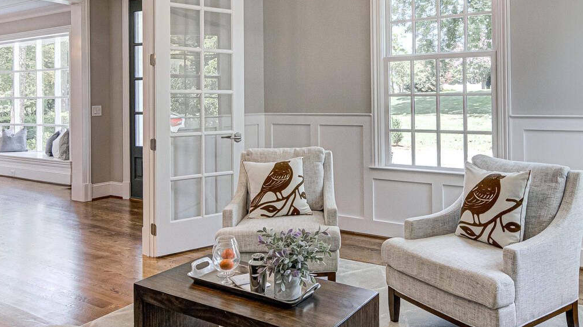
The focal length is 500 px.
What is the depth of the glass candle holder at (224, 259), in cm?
212.7
